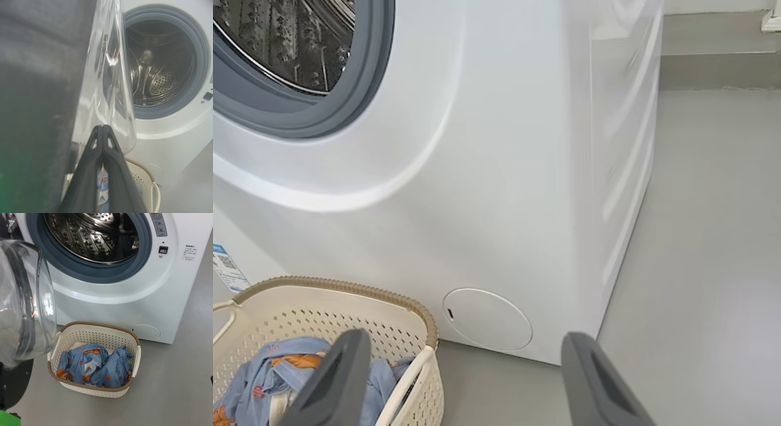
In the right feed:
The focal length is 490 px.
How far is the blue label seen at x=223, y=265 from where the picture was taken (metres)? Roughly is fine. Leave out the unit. 0.68
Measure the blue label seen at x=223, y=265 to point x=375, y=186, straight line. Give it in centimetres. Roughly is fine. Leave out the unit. 37
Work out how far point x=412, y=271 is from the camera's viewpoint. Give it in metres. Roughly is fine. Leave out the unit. 0.52
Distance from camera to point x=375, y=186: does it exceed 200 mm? Yes
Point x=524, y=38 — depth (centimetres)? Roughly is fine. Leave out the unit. 32
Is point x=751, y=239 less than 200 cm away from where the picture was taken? Yes
